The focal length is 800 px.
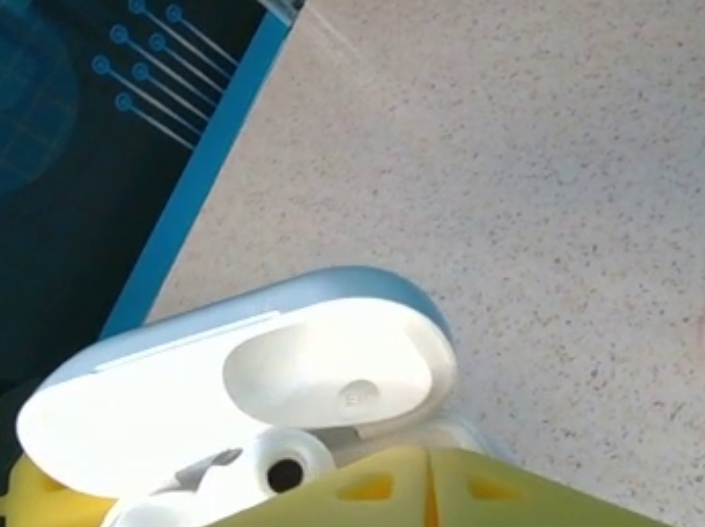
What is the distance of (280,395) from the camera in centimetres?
10.9

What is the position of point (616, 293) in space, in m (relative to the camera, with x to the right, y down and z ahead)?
(0.165, 0.019, 0.493)

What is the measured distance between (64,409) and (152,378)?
1.3 cm

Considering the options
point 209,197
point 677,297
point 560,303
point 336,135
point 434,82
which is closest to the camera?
point 677,297

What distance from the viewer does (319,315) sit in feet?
0.34

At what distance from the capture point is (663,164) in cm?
50.8

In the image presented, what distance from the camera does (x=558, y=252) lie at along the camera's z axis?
1.742ft

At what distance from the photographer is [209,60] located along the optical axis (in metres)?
0.88

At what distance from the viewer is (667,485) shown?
42.9 centimetres

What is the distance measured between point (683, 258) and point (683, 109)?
0.11 m

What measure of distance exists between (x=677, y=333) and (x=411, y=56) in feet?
1.21

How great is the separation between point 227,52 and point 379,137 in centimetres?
28.9

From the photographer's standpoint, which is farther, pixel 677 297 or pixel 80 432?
pixel 677 297

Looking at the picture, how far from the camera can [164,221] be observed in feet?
2.81

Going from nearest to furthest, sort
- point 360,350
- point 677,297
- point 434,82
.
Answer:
point 360,350
point 677,297
point 434,82

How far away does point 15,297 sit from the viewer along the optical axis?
781 mm

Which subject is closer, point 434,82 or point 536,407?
point 536,407

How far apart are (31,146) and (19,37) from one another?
100 mm

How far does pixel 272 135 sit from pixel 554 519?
74.1cm

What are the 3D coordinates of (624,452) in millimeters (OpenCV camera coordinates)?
(153, 106, 451)

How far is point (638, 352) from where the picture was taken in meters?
0.47

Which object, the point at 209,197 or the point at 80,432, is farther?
the point at 209,197

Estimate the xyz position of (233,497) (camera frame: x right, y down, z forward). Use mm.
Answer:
(-15, 30, 107)
